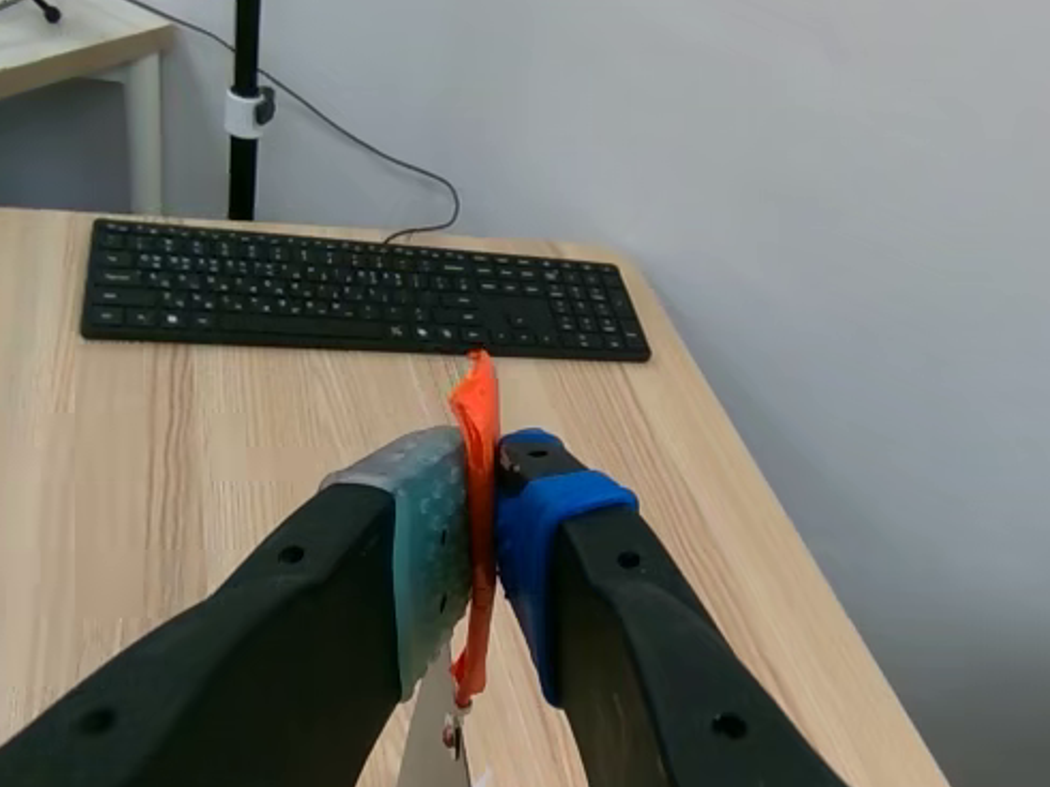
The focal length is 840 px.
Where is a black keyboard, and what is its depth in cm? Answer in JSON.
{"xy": [184, 285], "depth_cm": 57.3}
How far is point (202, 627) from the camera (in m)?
0.073
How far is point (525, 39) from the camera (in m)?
0.717
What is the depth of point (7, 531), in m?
0.431
